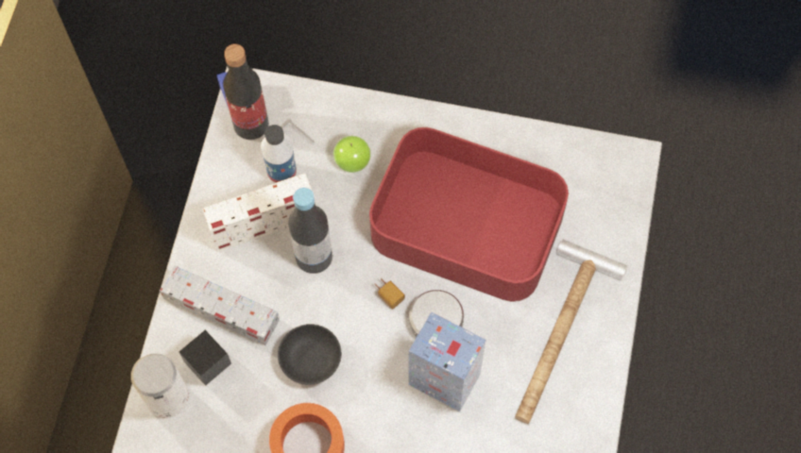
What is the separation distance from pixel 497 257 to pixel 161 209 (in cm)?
97.8

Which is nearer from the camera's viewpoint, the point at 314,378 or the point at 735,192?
the point at 314,378

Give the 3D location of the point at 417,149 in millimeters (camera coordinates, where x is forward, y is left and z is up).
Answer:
(2208, -27, 127)

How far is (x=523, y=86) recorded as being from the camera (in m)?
2.969

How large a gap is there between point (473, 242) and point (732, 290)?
2.787 ft

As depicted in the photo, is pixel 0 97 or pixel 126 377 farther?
pixel 126 377

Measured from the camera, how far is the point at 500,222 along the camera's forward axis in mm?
2166

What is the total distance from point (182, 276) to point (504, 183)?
0.542 m

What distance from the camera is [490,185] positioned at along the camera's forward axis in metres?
2.192

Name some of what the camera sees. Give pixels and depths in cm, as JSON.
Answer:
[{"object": "box", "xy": [253, 213], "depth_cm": 208.3}]

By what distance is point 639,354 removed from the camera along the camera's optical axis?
107.06 inches

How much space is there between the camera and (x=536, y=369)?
6.726 ft

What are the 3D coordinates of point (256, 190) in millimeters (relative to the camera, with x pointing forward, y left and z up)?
(2100, 226, 57)

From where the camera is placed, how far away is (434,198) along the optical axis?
85.97 inches

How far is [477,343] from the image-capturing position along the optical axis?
1.911 meters

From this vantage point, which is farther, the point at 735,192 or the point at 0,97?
the point at 735,192

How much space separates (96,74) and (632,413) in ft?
4.538

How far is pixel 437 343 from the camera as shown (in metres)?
1.912
